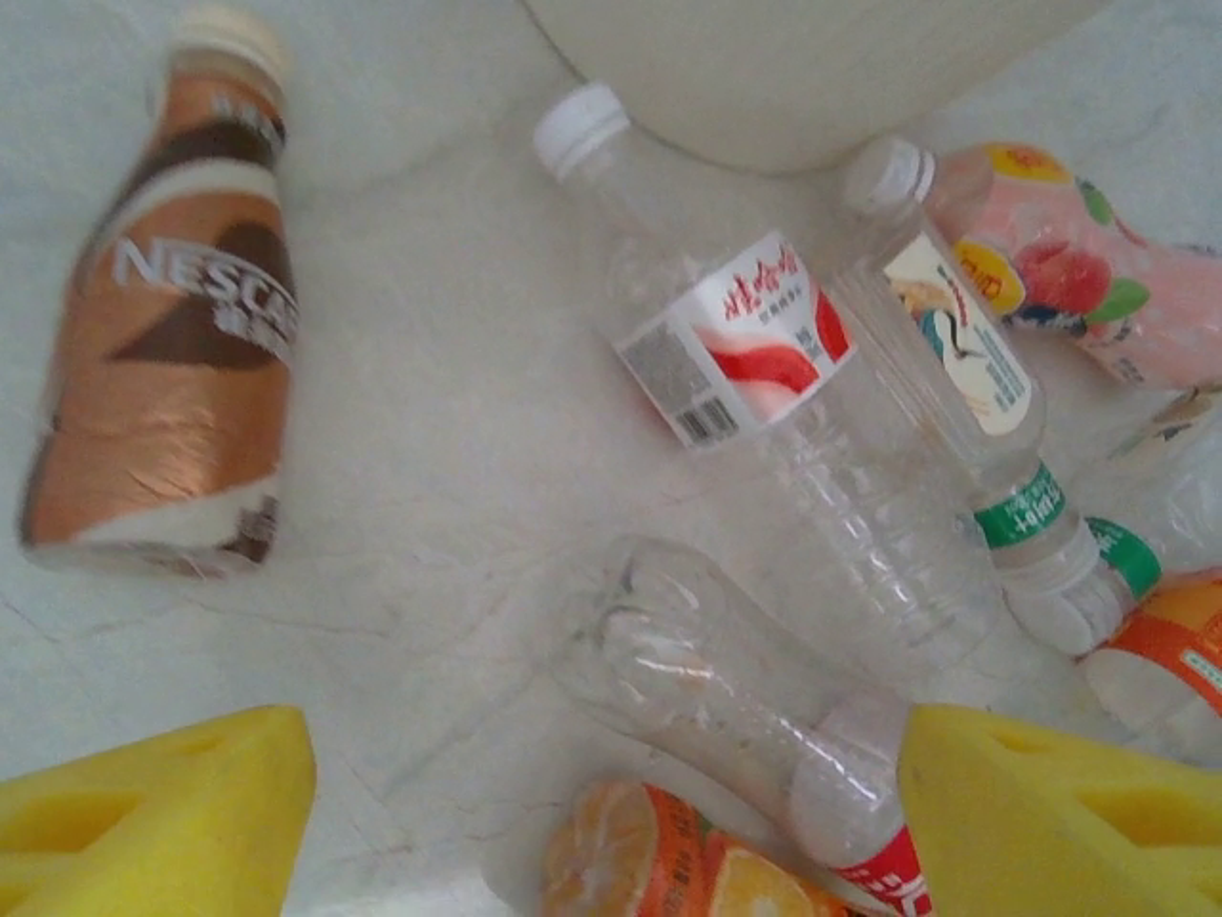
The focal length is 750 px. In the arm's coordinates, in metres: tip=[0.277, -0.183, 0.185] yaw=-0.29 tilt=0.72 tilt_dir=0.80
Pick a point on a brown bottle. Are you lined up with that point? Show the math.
Brown bottle: pixel (155, 472)
Spot straight below the gripper: (411, 651)
Offset right in the image ≈ -0.068 m
Offset up in the image ≈ 0.045 m
Image right, in the arm's axes = (cos(yaw), sin(yaw)) = (cos(-0.29), sin(-0.29)) = (0.958, -0.286)
Image up, in the arm's axes = (-sin(yaw), cos(yaw)) = (0.286, 0.958)
Move = offset right × image right + offset up × image up = -0.068 × (0.958, -0.286) + 0.045 × (0.286, 0.958) = (-0.052, 0.063) m
Goal = tip + move = (0.277, -0.183) + (-0.052, 0.063) = (0.225, -0.120) m
Distance to move = √((-0.052)² + 0.063²) = 0.082 m
Lined up (within 0.02 m)? 0.082 ≥ 0.02, so no
